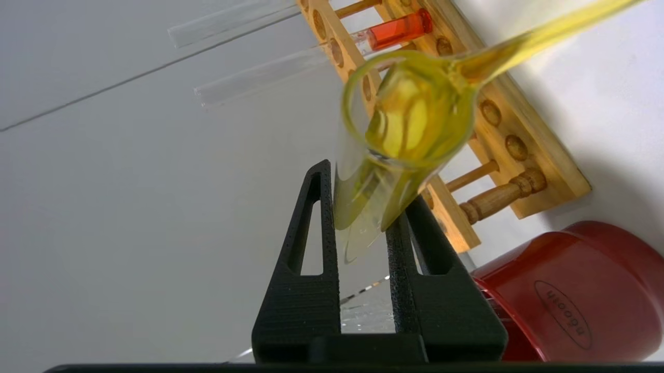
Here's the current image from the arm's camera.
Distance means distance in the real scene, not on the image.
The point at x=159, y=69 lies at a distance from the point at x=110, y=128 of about 107mm.
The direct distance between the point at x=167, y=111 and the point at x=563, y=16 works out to 445mm.
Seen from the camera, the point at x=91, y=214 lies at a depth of 414mm.
